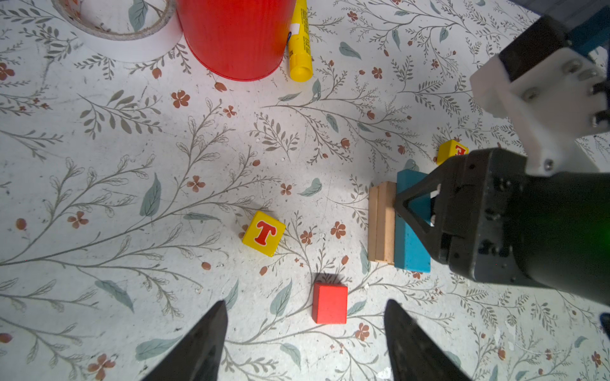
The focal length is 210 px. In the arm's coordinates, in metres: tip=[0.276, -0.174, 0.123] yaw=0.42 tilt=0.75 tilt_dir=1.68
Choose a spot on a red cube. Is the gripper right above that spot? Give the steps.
Red cube: pixel (329, 303)
Where the gripper would land: (269, 278)
Error right in the picture ≈ 0.054 m
Error up in the picture ≈ -0.021 m
Picture right, in the arm's axes = (cos(yaw), sin(yaw)) = (cos(0.42), sin(0.42)) = (0.913, 0.408)
Picture up, in the arm's axes = (-sin(yaw), cos(yaw)) = (-0.408, 0.913)
Move = error right · picture right + error up · picture up = 0.054 · (0.913, 0.408) + (-0.021) · (-0.408, 0.913) = (0.058, 0.003) m
Goal = tip + move = (0.276, -0.174) + (0.058, 0.003) = (0.334, -0.171) m
Distance to move = √(0.058² + 0.003²) = 0.058 m
Lined up (within 0.02 m)? 0.058 ≥ 0.02, so no
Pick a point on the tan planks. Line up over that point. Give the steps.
Tan planks: pixel (381, 221)
Where the gripper would land: (269, 278)
Error right in the picture ≈ 0.108 m
Error up in the picture ≈ 0.050 m
Picture right, in the arm's axes = (cos(yaw), sin(yaw)) = (cos(0.42), sin(0.42)) = (0.913, 0.408)
Picture up, in the arm's axes = (-sin(yaw), cos(yaw)) = (-0.408, 0.913)
Move = error right · picture right + error up · picture up = 0.108 · (0.913, 0.408) + 0.050 · (-0.408, 0.913) = (0.078, 0.090) m
Goal = tip + move = (0.276, -0.174) + (0.078, 0.090) = (0.354, -0.084) m
Distance to move = √(0.078² + 0.090²) = 0.119 m
Lined up before moving (within 0.02 m)? 0.119 ≥ 0.02, so no
